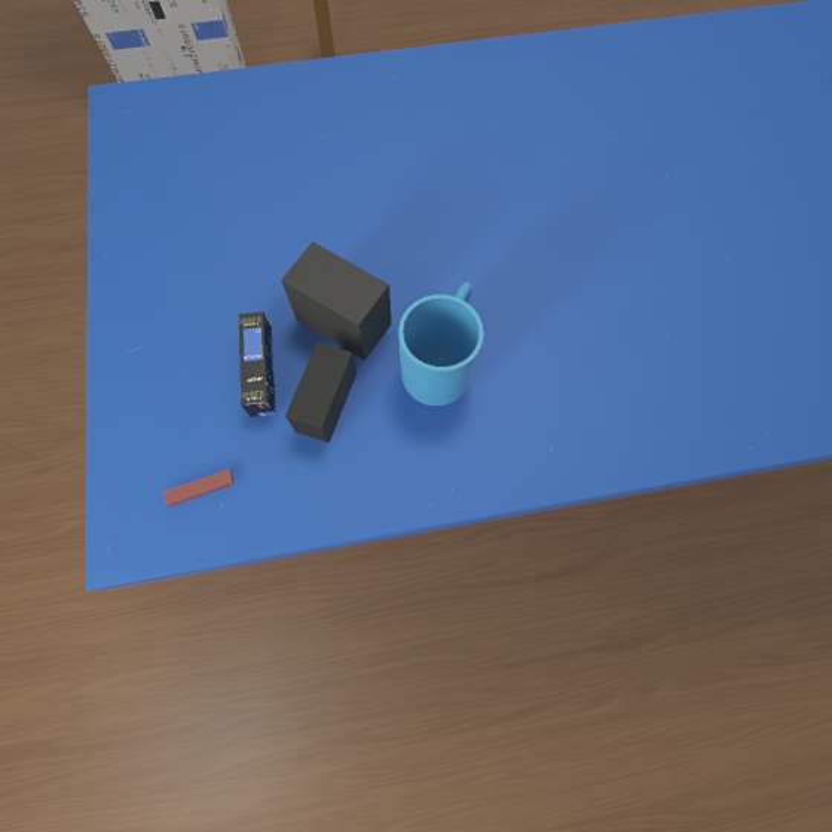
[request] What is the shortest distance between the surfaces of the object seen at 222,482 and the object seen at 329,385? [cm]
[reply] 7.6
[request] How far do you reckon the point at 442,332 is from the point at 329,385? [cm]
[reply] 13.5
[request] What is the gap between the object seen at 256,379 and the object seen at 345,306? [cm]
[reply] 2.8
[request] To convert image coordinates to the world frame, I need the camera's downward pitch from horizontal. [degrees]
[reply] 71
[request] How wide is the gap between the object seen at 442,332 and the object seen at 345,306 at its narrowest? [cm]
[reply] 3.4
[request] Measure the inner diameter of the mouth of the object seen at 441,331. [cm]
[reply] 7.1
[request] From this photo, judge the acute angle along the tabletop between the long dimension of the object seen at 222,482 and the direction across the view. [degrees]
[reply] 20
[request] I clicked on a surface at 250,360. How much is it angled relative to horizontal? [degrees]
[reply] 0
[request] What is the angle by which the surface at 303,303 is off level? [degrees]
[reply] 90
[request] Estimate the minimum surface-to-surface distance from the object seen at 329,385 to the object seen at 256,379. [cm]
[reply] 2.7
